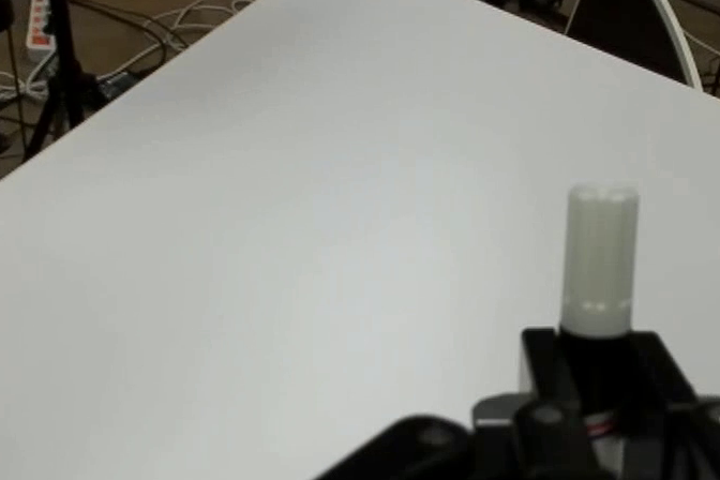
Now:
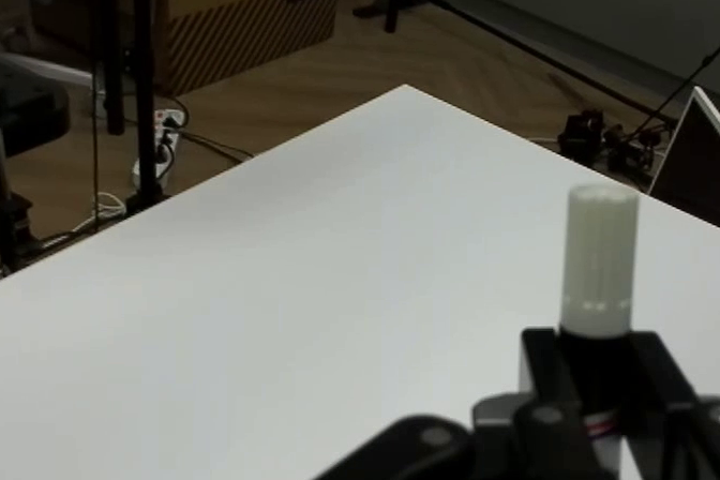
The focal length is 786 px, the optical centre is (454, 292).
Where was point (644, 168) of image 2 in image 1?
[555, 6]
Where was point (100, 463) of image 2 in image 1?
[146, 342]
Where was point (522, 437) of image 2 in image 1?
on the gripper
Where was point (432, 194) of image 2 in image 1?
[386, 60]
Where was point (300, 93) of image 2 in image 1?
out of view
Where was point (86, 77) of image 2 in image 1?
out of view
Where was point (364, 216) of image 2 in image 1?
[328, 89]
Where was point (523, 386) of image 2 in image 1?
on the gripper
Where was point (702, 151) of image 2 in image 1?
out of view
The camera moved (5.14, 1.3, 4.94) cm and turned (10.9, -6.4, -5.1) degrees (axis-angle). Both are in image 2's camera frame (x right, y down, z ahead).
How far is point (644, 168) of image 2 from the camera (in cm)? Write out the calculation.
Match in image 1: (555, 6)
Lens distortion: small
Corrected for the turn = (555, 6) rotated by (-10.9, 6.4, 5.1) degrees = (657, 175)
Disparity in x = 657 - 644 = 13 px
Pixels from centre = 657 - 454 = 203 px
Depth = (focal length * move right - pixels from centre * move ahead) / disparity = (786 * 5.14 - 203 * 4.94) / 13 = (4040.04 - 1002.82) / 13 = 3037.22 / 13 = 233.6 cm
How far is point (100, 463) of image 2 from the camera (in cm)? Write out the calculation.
Match in image 1: (146, 342)
Lens distortion: small
Corrected for the turn = (146, 342) rotated by (-10.9, 6.4, 5.1) degrees = (227, 467)
Disparity in x = 227 - 100 = 127 px
Pixels from centre = 227 - 454 = -227 px
Depth = (focal length * move right - pixels from centre * move ahead) / disparity = (786 * 5.14 - (-227) * 4.94) / 127 = (4040.04 - (-1121.38)) / 127 = 5161.42 / 127 = 40.6 cm
